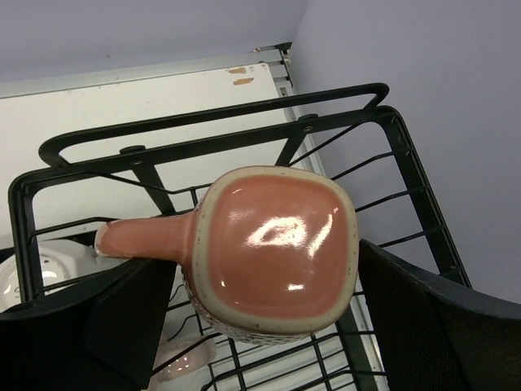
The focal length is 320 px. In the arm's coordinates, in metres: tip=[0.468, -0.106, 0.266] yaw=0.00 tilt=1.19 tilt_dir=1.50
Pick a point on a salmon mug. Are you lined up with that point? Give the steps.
Salmon mug: pixel (276, 244)
Going straight down, the gripper lands at: (264, 239)
Error right in the image: about -0.005 m (measured in the arm's xy plane; from this camera angle, the point appears right of the landing spot)
Error up in the image: about -0.011 m
Image right, in the arm's axes = (cos(yaw), sin(yaw)) = (cos(0.00), sin(0.00)) = (1.000, 0.000)
Image up, in the arm's axes = (-sin(yaw), cos(yaw)) = (0.000, 1.000)
Move = error right * image right + error up * image up = -0.005 * (1.000, 0.000) + (-0.011) * (0.000, 1.000) = (-0.005, -0.011) m
Goal = tip + move = (0.468, -0.106) + (-0.005, -0.011) = (0.463, -0.117) m
Length of the move = sqrt((-0.005)^2 + (-0.011)^2) = 0.012 m
Lined up (within 0.02 m)? 0.012 < 0.02, so yes
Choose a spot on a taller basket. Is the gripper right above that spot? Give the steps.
Taller basket: pixel (203, 118)
Going straight down, the gripper lands at: (264, 239)
Error right in the image: about -0.030 m
Error up in the image: about 0.050 m
Image right, in the arm's axes = (cos(yaw), sin(yaw)) = (cos(0.00), sin(0.00)) = (1.000, 0.000)
Image up, in the arm's axes = (-sin(yaw), cos(yaw)) = (0.000, 1.000)
Move = error right * image right + error up * image up = -0.030 * (1.000, 0.000) + 0.050 * (0.000, 1.000) = (-0.030, 0.050) m
Goal = tip + move = (0.468, -0.106) + (-0.030, 0.050) = (0.438, -0.056) m
Length of the move = sqrt((-0.030)^2 + 0.050^2) = 0.058 m
Lined up (within 0.02 m)? 0.058 >= 0.02, so no
